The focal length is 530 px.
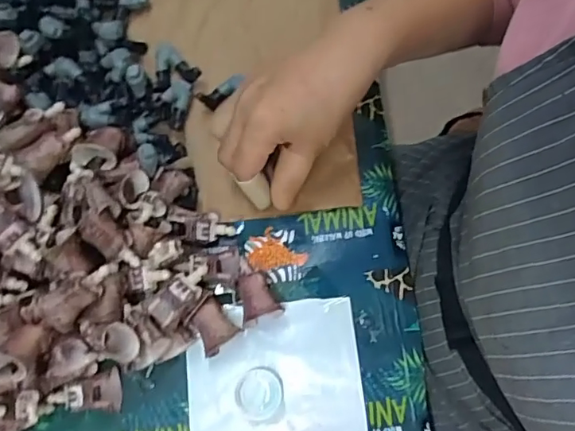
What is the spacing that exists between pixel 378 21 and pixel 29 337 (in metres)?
0.298

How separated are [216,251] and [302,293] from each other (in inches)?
2.83

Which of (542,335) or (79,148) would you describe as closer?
(542,335)

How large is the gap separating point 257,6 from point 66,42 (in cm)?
15.6

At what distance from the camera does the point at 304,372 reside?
37.4 cm

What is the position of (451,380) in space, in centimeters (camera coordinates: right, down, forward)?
(13.2, 13.3, 42.5)

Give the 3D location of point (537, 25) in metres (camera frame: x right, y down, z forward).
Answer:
(0.140, -0.106, 0.293)

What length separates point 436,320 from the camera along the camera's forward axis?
16.88 inches

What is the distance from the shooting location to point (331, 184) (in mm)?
405

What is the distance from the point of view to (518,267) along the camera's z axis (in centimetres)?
28.6

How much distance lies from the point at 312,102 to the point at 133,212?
14.8cm

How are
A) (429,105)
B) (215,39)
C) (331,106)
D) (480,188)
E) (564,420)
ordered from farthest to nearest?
(429,105), (215,39), (331,106), (480,188), (564,420)

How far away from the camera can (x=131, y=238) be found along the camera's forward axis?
14.61 inches

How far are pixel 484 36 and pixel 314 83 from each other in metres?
0.166

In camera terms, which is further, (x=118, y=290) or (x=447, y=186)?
(x=447, y=186)

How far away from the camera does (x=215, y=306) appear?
376mm

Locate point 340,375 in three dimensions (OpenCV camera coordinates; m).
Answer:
(0.037, 0.113, 0.371)

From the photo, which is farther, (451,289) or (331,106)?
(451,289)

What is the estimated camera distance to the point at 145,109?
417 mm

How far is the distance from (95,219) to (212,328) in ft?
0.359

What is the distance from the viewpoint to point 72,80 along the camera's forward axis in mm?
410

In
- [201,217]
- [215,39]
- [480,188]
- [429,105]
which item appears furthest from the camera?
[429,105]

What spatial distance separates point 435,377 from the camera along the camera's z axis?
43.2 centimetres
